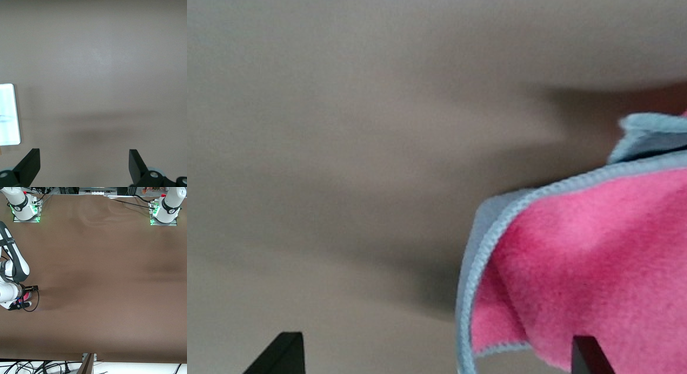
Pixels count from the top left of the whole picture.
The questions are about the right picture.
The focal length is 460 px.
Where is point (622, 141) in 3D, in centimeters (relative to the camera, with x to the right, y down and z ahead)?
(5.9, -1.5, 14.1)

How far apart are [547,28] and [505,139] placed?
0.140ft

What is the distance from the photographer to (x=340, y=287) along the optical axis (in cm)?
21.3

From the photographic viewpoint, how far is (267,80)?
17.5 centimetres

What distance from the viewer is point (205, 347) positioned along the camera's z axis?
0.243m

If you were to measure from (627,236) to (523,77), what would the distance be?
0.227ft

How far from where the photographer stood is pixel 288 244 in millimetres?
207

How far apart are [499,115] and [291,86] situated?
0.259 feet

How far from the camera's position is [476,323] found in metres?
0.188

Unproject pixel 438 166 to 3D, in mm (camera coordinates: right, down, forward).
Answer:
(1, -8, 179)

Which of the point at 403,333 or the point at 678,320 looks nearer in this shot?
the point at 678,320

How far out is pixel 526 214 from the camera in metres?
0.164

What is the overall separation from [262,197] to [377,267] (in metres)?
0.057

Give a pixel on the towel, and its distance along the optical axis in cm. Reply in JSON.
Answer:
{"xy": [680, 272], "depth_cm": 16.1}

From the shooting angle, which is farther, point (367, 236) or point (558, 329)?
point (367, 236)

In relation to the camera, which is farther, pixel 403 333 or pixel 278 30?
pixel 403 333

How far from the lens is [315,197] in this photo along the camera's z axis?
7.64 inches

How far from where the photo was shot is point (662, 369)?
6.85 inches
